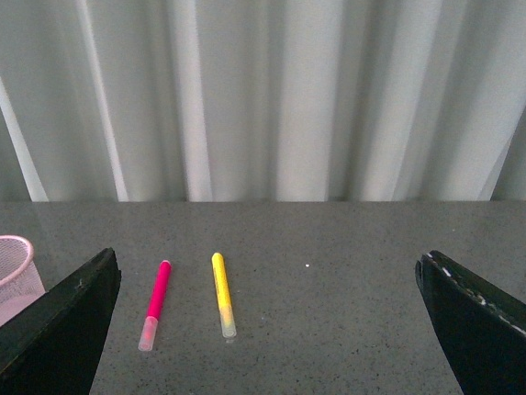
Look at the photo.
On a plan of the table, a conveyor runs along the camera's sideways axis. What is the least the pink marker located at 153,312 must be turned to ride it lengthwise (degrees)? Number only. 88
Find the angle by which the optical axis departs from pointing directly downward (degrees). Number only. 58
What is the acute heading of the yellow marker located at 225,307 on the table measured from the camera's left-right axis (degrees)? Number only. 78
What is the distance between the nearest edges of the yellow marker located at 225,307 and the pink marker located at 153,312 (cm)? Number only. 5.8
